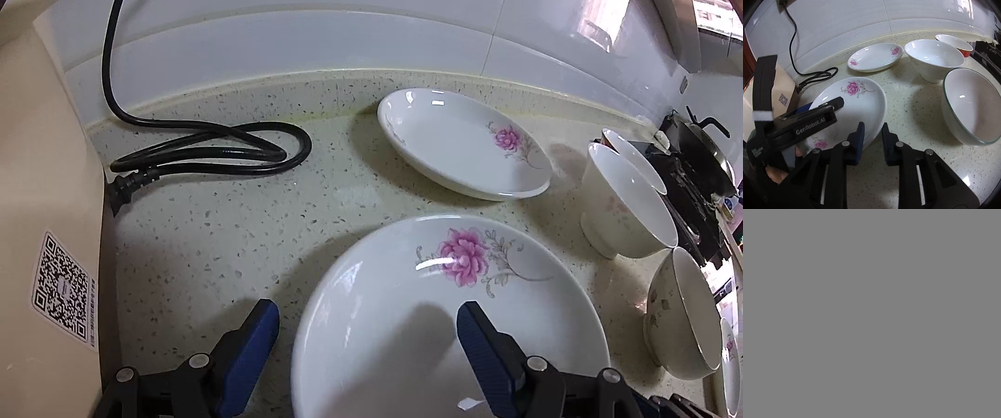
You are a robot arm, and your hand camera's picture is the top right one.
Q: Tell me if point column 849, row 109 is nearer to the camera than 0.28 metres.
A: Yes.
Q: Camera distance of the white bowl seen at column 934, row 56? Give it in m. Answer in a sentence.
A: Looking through the camera, the white bowl seen at column 934, row 56 is about 0.165 metres away.
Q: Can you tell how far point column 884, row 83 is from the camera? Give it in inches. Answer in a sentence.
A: Point column 884, row 83 sits 7.5 inches from the camera.
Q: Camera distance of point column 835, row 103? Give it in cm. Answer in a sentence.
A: Point column 835, row 103 lies at roughly 14.6 centimetres from the camera.
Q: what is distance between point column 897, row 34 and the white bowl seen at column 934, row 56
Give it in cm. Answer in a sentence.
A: The direct distance between point column 897, row 34 and the white bowl seen at column 934, row 56 works out to 18.1 centimetres.
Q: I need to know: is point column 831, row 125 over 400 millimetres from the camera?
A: No.
